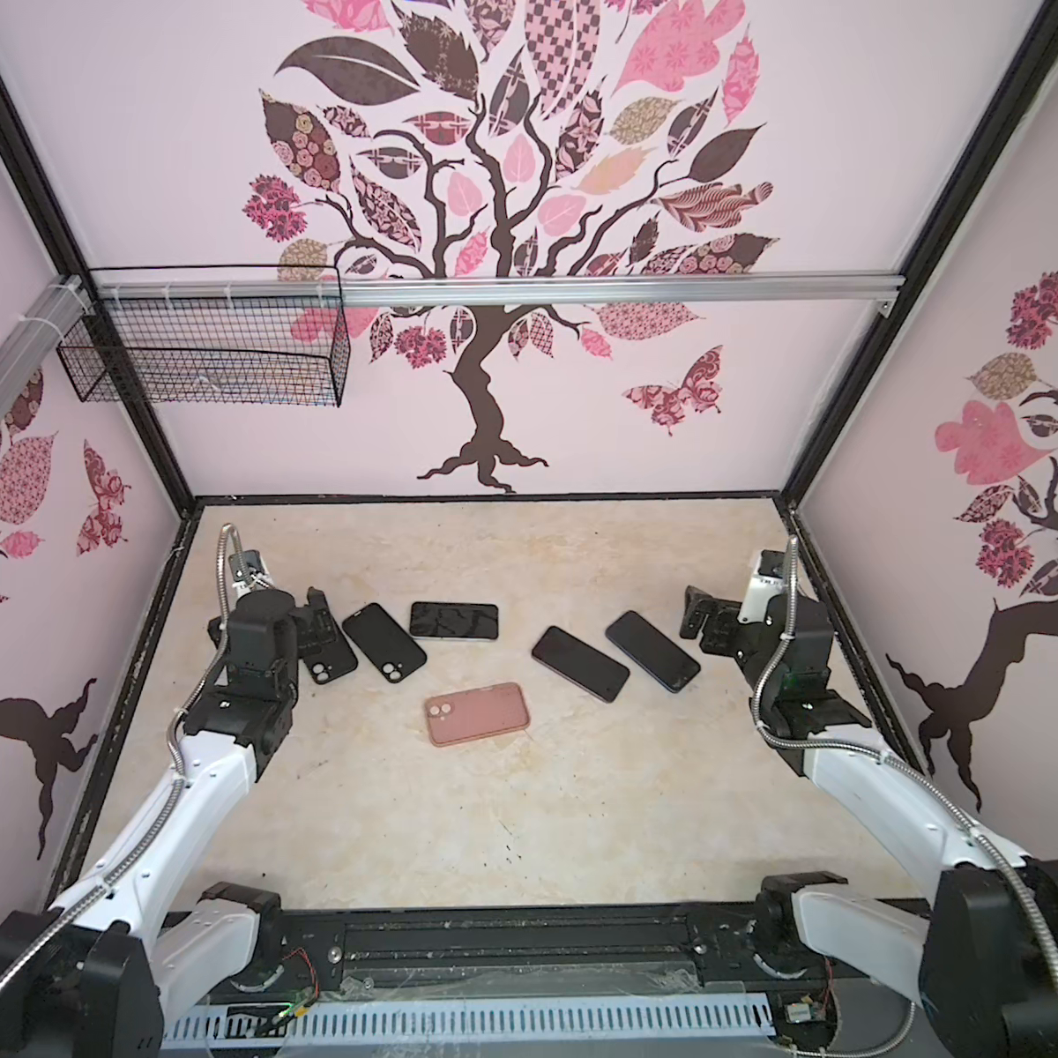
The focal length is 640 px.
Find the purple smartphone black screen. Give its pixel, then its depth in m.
(594, 671), 0.997 m
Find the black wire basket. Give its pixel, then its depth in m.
(119, 348), 0.975 m
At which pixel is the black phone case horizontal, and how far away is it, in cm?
(487, 621), 106.0 cm
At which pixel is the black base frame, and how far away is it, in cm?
(564, 956), 76.1 cm
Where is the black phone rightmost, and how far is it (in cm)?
(630, 632), 103.6 cm
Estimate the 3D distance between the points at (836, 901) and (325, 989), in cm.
54.9
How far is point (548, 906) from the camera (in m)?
0.788
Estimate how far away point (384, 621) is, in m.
1.056
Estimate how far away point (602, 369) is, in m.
1.083
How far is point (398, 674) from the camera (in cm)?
99.5
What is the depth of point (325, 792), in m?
0.886
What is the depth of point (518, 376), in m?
1.097
